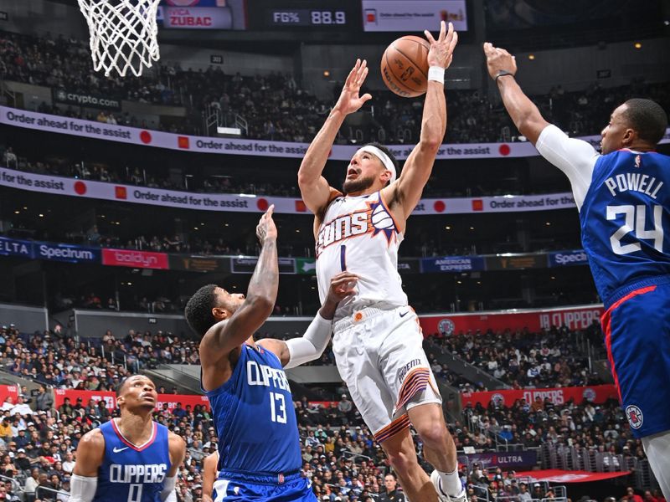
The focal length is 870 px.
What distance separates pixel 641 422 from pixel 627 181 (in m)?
1.10

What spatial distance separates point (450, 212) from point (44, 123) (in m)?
17.9

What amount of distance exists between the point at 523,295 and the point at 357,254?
36.8m

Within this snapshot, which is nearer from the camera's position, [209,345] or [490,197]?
[209,345]

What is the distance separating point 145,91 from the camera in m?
39.2

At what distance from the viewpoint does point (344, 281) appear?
5938 millimetres

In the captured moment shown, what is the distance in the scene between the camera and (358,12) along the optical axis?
44.5 m

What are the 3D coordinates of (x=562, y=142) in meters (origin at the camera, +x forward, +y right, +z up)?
(4.27, 1.12, 0.53)

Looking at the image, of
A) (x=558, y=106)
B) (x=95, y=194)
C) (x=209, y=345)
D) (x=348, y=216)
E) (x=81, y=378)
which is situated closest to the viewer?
(x=209, y=345)

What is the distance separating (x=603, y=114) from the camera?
42219mm

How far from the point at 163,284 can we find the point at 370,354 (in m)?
33.4

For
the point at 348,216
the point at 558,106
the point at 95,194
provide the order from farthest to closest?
the point at 558,106 > the point at 95,194 > the point at 348,216

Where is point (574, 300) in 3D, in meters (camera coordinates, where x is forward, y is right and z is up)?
(41.53, 11.48, -2.38)

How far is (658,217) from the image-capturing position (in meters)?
4.01

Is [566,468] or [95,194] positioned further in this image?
[95,194]

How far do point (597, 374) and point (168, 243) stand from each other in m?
18.5

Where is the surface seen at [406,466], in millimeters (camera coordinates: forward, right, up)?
(5676, 468, -1410)

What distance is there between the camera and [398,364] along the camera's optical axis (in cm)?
573

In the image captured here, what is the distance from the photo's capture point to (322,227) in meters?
6.52

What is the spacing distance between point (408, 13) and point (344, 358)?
40.3m

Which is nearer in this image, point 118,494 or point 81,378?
point 118,494

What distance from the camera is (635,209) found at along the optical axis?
402 centimetres

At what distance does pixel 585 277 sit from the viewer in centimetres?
4181
